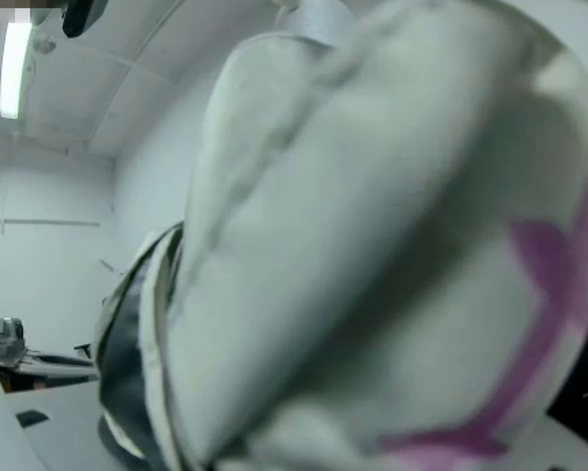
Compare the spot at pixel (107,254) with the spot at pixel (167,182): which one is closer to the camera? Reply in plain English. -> The spot at pixel (167,182) is closest.
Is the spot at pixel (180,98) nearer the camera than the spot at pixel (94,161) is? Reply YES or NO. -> YES
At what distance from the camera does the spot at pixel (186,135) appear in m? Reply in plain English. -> 1.51 meters.
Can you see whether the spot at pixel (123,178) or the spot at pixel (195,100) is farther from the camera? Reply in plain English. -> Looks like the spot at pixel (123,178).
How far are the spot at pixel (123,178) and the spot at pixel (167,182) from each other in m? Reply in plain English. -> Somewhere around 1.36 meters.
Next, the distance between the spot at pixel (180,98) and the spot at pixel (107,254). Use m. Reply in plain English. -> Around 2.21 meters.
